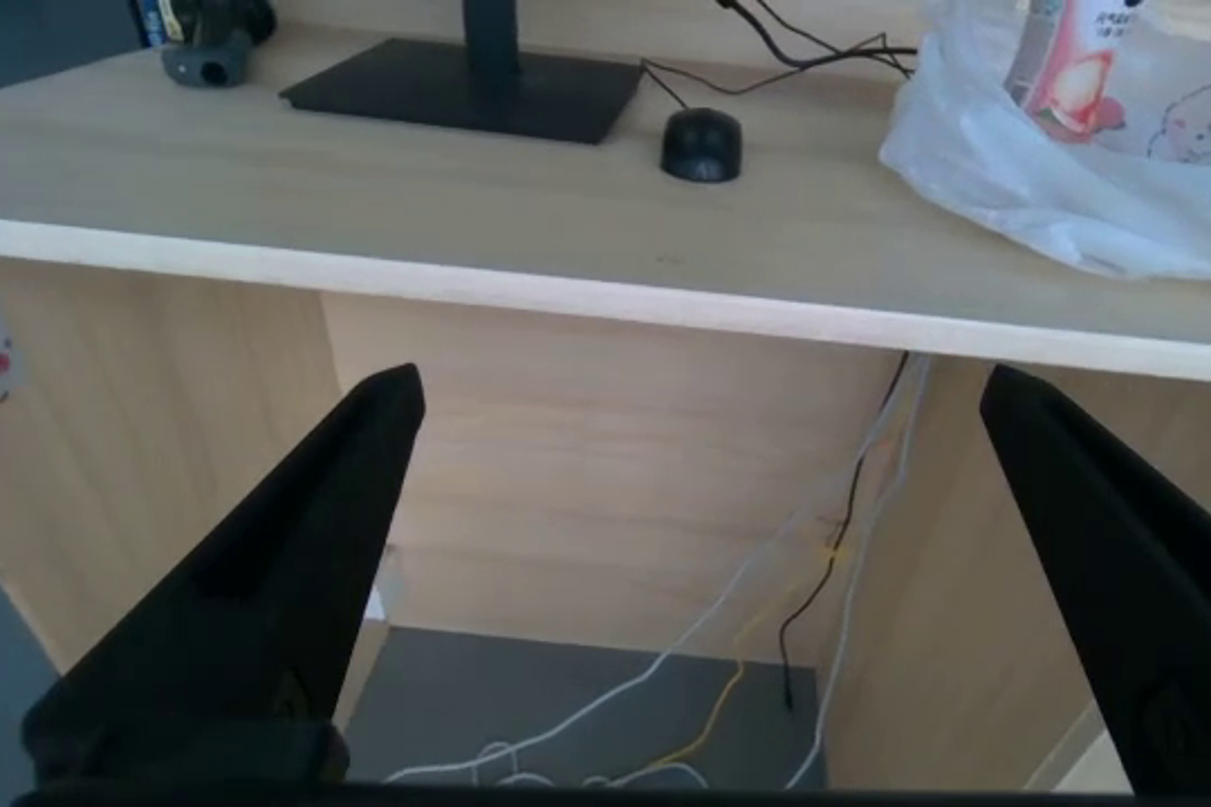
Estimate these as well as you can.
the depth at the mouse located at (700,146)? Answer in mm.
433 millimeters
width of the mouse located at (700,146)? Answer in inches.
1.9 inches
